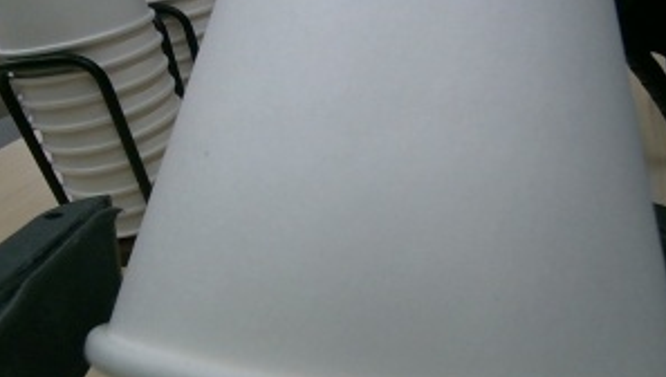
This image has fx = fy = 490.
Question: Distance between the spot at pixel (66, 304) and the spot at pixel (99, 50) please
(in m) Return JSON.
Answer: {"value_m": 0.198}

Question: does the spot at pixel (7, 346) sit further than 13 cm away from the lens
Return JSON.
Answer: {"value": false}

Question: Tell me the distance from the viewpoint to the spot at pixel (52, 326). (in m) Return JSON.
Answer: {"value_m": 0.068}

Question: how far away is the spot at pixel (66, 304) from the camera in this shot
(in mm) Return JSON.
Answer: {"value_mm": 70}

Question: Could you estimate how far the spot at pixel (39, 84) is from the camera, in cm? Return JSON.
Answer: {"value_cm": 23.3}

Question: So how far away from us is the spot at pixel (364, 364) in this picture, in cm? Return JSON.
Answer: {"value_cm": 5.2}

